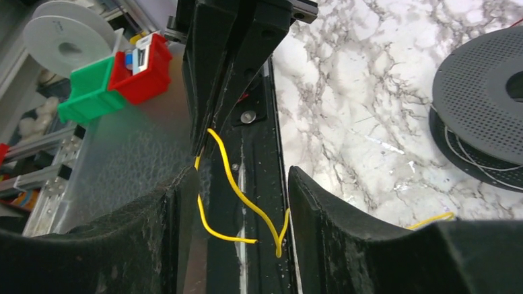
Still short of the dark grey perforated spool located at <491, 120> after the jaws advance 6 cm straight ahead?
yes

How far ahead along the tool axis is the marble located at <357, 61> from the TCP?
About 355 mm along the axis.

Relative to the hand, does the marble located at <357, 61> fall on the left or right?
Right, as far as I can tell.

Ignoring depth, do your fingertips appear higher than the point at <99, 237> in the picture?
Yes.

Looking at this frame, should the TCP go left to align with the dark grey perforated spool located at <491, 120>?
no

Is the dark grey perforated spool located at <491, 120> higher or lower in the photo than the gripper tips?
In the photo, the dark grey perforated spool located at <491, 120> appears higher than the gripper tips.

